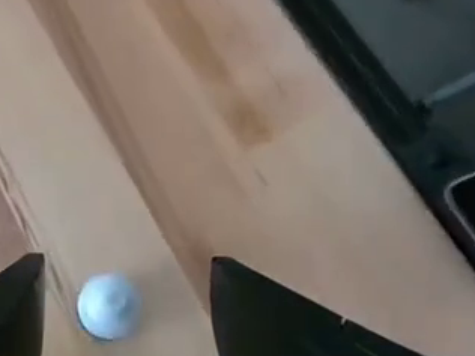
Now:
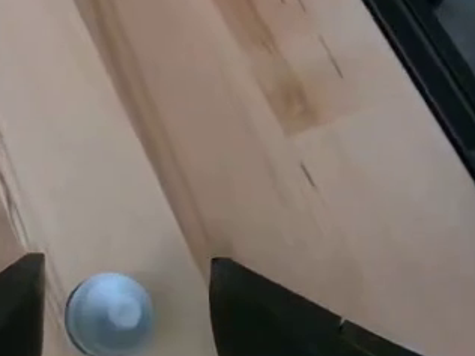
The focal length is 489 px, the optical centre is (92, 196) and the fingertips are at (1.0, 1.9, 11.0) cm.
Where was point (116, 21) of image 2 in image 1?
[96, 69]
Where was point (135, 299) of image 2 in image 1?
[130, 291]
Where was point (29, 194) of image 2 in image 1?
[40, 218]
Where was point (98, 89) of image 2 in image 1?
[86, 127]
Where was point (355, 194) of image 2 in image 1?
[304, 193]
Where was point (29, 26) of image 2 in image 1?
[26, 81]
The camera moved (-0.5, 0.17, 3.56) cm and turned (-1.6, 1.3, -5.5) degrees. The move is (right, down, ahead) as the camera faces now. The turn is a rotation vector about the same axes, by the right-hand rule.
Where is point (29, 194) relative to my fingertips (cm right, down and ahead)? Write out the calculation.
Match in image 1: (40, 218)
Lens distortion: small
With the camera's turn undone = (40, 218) rotated by (1.6, -1.3, 5.5) degrees = (28, 199)
Shift in y = 199 - 194 = 5 px, too small to triangulate
Estimated depth ≈ 13.9 cm
Right of the camera = (x - centre x) × depth / focal length = (29 - 92) × 13.9 / 489 = -1.8 cm
Down from the camera = (y - centre y) × depth / focal length = (194 - 196) × 13.9 / 489 = -0.1 cm
Offset = (right, down, depth) - fingertips = (-1.8, -0.1, 13.9) - (1.0, 1.9, 11.0) = (-2.8, -2.0, 2.9) cm
Between the fingers? no
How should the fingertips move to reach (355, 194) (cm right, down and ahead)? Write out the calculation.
Match in image 1: (304, 193)
Lens distortion: small
With the camera's turn undone = (304, 193) rotated by (1.6, -1.3, 5.5) degrees = (291, 199)
Shift in x = 291 - 355 = -64 px
Pixels from centre = 291 - 92 = 199 px
Depth = (focal length × move right - pixels from centre × move ahead) / shift = (489 × (-0.5) - 199 × 3.56) / (-64) = (-244.5 - 708.44) / (-64) = -952.94 / (-64) = 14.9 cm
Right of the camera = (x - centre x) × depth / focal length = (355 - 92) × 14.9 / 489 = 8.0 cm
Down from the camera = (y - centre y) × depth / focal length = (194 - 196) × 14.9 / 489 = -0.1 cm
Offset = (right, down, depth) - fingertips = (8.0, -0.1, 14.9) - (1.0, 1.9, 11.0) = (7.0, -2.0, 3.9) cm
Between the fingers? no
